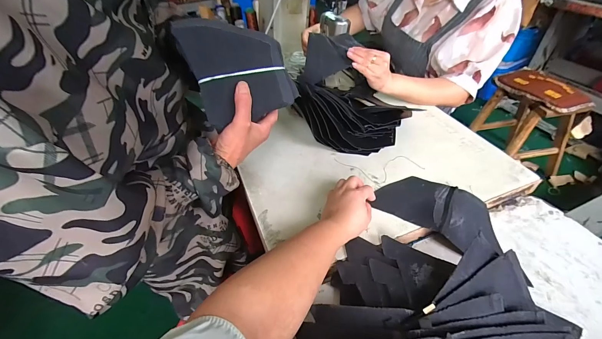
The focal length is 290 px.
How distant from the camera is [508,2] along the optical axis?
681 millimetres

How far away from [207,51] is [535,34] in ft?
8.981

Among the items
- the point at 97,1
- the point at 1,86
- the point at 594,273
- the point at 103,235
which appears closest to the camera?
the point at 1,86

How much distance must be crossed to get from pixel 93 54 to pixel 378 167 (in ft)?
1.638

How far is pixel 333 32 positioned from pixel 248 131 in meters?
0.519

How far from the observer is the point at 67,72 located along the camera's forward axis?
228 millimetres

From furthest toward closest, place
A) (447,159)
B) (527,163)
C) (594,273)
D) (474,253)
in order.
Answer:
(527,163) > (447,159) > (594,273) > (474,253)

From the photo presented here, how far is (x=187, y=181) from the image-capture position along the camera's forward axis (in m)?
0.355

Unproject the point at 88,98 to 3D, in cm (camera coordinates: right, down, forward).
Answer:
(-18.3, -6.1, 24.5)

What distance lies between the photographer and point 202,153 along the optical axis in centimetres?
36.1

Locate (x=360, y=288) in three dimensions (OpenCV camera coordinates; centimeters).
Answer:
(8.3, 16.7, 40.0)

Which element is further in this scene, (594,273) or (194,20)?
(594,273)

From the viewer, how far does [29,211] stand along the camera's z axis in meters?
0.211

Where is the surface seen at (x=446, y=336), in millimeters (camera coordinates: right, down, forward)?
(156, 178, 305)

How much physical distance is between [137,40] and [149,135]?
107 millimetres

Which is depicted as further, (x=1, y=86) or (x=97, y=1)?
(x=97, y=1)

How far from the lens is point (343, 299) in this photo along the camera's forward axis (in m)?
0.417

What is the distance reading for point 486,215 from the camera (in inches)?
19.99

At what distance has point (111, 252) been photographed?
10.31 inches

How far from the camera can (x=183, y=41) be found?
371 mm

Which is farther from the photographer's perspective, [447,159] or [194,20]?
[447,159]

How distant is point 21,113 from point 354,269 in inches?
15.51

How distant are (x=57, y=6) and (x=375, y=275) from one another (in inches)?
17.63
